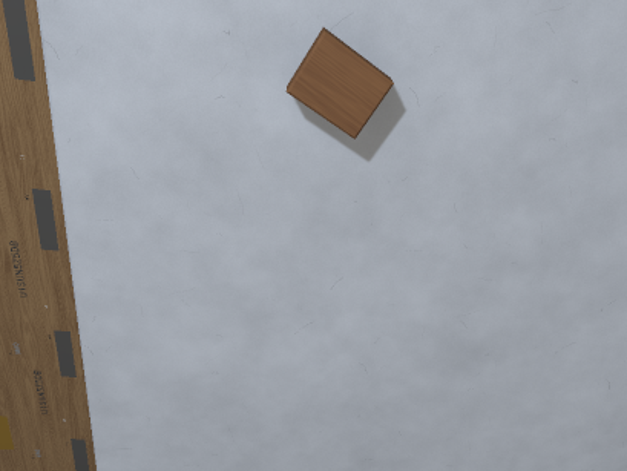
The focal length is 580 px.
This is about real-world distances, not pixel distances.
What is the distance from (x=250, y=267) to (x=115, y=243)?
8.3 cm

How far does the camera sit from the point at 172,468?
45.3cm

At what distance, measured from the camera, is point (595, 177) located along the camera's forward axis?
35.2cm

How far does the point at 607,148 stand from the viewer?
0.344 meters

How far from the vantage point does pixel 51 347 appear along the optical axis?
1365mm

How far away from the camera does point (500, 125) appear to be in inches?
13.32

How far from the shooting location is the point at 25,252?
126.1cm

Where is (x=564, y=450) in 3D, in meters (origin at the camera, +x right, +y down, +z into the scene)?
(0.209, 0.178, 0.452)

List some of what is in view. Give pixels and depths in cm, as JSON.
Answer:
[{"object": "block", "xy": [339, 83], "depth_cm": 31.1}]

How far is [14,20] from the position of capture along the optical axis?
1.075 m

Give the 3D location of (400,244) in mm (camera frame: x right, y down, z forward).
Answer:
(56, 7, 370)

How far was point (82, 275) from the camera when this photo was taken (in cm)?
37.8
